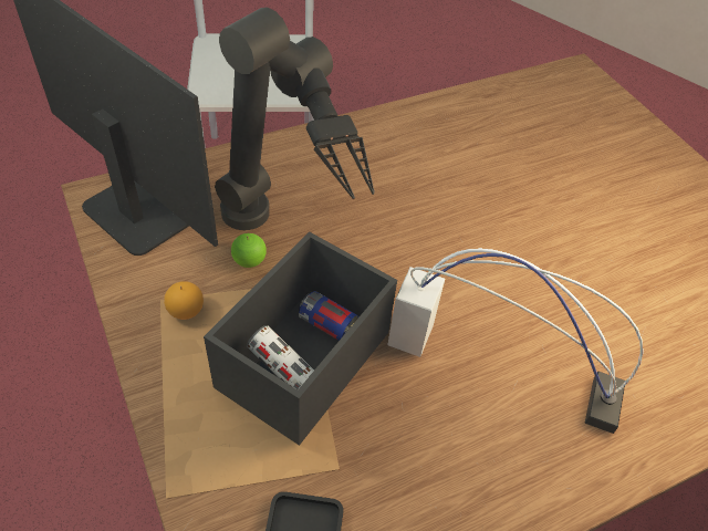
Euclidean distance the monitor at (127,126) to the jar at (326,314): 0.53m
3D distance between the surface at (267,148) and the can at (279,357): 0.70m
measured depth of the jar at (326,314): 1.34m
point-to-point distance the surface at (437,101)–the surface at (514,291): 0.67m
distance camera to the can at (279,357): 1.21m
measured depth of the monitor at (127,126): 1.33m
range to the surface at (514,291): 1.49m
